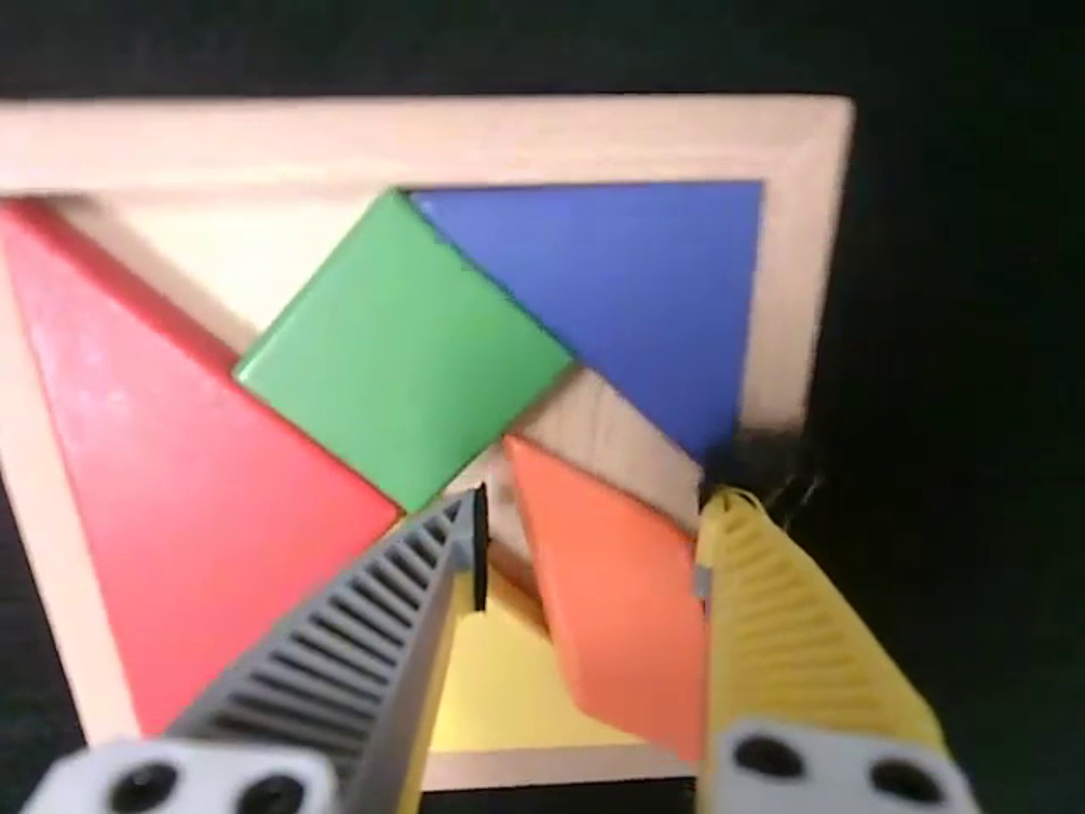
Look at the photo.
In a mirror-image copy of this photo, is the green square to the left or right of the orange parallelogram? right
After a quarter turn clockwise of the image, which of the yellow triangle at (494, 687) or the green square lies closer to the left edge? the yellow triangle
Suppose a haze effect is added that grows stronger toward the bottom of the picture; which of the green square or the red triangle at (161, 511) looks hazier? the red triangle
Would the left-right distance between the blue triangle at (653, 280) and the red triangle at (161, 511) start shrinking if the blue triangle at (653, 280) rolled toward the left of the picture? yes
